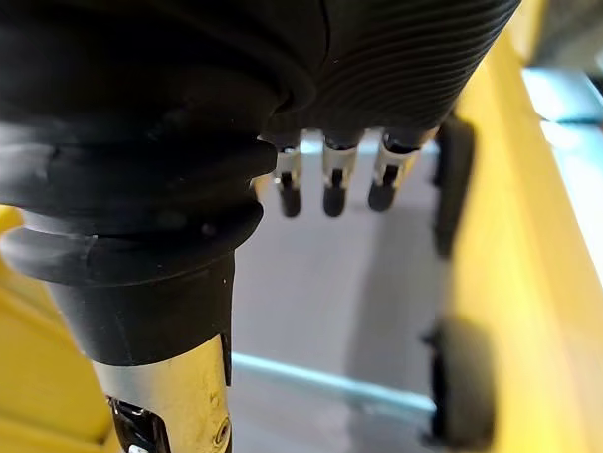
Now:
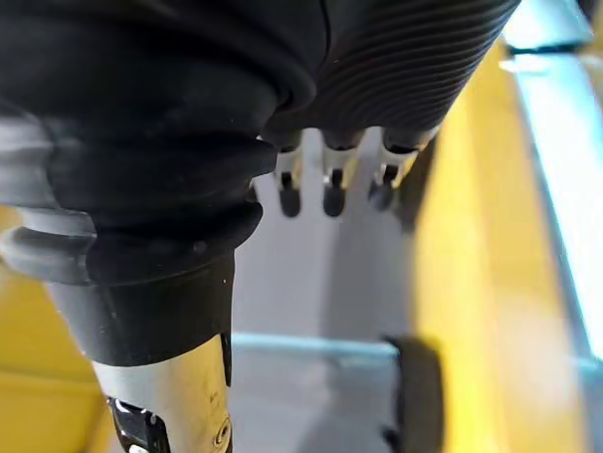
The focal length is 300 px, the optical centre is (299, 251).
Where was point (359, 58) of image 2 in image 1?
on the gripper
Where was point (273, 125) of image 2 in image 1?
on the gripper
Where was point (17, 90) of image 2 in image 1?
on the gripper
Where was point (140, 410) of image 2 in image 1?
on the gripper
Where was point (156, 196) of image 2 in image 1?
on the gripper
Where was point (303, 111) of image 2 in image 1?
on the gripper
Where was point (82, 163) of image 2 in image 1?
on the gripper
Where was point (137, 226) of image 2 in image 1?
on the gripper
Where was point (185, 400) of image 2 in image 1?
on the gripper
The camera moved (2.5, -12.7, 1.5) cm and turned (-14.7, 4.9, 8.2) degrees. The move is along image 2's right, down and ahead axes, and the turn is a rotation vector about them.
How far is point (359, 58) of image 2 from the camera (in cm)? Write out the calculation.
In image 1: it moves with the camera, so can't triangulate
Depth by eye ≈ 7.5 cm
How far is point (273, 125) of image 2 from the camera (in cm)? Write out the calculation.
In image 1: it moves with the camera, so can't triangulate
Depth by eye ≈ 11.1 cm
